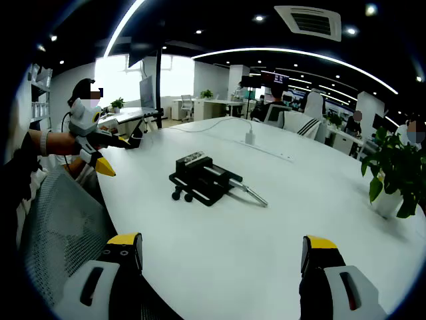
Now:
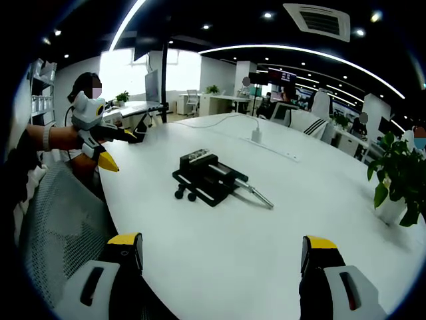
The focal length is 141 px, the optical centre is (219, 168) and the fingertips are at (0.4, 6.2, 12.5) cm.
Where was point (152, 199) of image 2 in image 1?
[150, 201]
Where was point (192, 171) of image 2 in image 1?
[188, 173]
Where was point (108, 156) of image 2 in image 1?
[105, 161]
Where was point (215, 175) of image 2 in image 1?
[210, 176]
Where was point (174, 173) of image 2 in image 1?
[171, 175]
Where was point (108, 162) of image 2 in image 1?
[105, 167]
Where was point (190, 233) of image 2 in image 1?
[188, 232]
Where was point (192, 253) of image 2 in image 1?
[189, 251]
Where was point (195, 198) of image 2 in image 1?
[191, 199]
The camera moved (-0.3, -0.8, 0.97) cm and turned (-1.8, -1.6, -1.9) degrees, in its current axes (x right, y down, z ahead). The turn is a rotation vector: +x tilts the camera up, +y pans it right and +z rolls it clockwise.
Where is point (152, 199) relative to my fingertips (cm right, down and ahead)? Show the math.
Same point in image 1: (150, 201)
Lens distortion: small
Without the rotation = (150, 201) rotated by (1.8, 1.6, 1.9) degrees = (154, 194)
Parallax in y = 194 - 199 = -5 px, too small to triangulate
Estimated depth ≈ 27.4 cm
Right of the camera ≈ -14.3 cm
Down from the camera ≈ 6.6 cm
Offset = (right, down, depth) - fingertips = (-14.3, 6.6, 27.4) - (0.4, 6.2, 12.5) = (-14.7, 0.4, 14.9) cm
Is that point where the fingertips would close? no
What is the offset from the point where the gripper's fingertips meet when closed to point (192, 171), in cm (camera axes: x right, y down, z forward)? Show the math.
Same point in image 1: (188, 173)
Lens distortion: small
Without the rotation = (188, 173) rotated by (1.8, 1.6, 1.9) degrees = (192, 168)
Parallax in y = 168 - 171 = -3 px, too small to triangulate
Estimated depth ≈ 33.0 cm
Right of the camera ≈ -6.3 cm
Down from the camera ≈ 0.5 cm
Offset = (right, down, depth) - fingertips = (-6.3, 0.5, 33.0) - (0.4, 6.2, 12.5) = (-6.7, -5.7, 20.5) cm
Is that point where the fingertips would close? no
